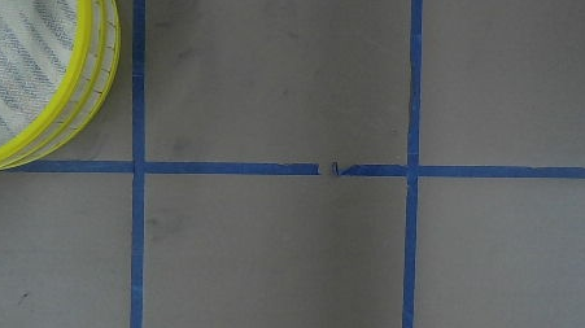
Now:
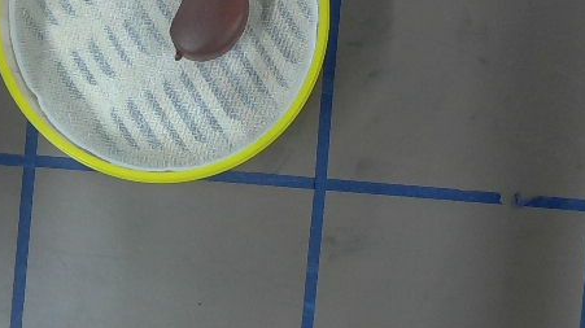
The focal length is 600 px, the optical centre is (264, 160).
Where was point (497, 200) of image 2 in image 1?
[315, 171]
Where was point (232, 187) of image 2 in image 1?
[46, 176]
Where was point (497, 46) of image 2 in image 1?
[305, 19]
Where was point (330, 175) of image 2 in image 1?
[148, 158]
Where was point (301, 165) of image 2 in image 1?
[118, 149]
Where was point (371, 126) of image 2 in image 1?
[185, 106]
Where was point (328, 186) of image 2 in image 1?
[147, 168]
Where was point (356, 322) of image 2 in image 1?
[184, 300]
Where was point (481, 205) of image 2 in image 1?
[300, 177]
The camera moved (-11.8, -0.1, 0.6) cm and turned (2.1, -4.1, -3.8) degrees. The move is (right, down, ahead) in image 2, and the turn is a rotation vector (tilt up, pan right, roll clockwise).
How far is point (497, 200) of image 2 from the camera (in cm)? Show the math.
Match in image 1: (315, 171)
Lens distortion: small
With the camera's turn undone = (315, 171) rotated by (-2.1, 4.1, 3.8) degrees = (357, 198)
Shift in x = 357 - 497 = -140 px
Pixels from centre = 357 - 264 = 93 px
Depth = (focal length × move right - pixels from centre × move ahead) / shift = (600 × (-11.8) - 93 × 0.6) / (-140) = (-7080 - 55.8) / (-140) = -7135.8 / (-140) = 51.0 cm
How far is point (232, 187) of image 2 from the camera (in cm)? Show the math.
Match in image 1: (46, 176)
Lens distortion: small
With the camera's turn undone = (46, 176) rotated by (-2.1, 4.1, 3.8) degrees = (92, 185)
Shift in x = 92 - 232 = -140 px
Pixels from centre = 92 - 264 = -172 px
Depth = (focal length × move right - pixels from centre × move ahead) / shift = (600 × (-11.8) - (-172) × 0.6) / (-140) = (-7080 - (-103.2)) / (-140) = -6976.8 / (-140) = 49.8 cm
